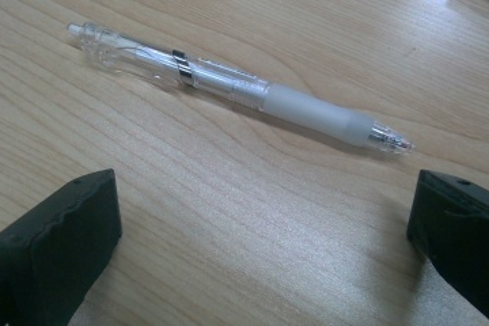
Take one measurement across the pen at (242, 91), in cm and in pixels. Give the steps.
Real span ≈ 14.1 cm
Edges: (79, 39), (413, 146)
Span in pixels = √((413 − 79)² + (146 − 39)²) = 351 px
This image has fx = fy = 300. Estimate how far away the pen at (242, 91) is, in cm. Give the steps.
Distance from the camera = focal length × real span ÷ span in pixels = 300 × 14.1 ÷ 351 = 12.1 cm
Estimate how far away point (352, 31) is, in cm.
13.9
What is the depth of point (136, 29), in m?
0.14
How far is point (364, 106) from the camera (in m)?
0.12
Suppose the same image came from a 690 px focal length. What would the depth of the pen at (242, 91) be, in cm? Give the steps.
Distance from the camera = focal length × real span ÷ span in pixels = 690 × 14.1 ÷ 351 = 27.7 cm
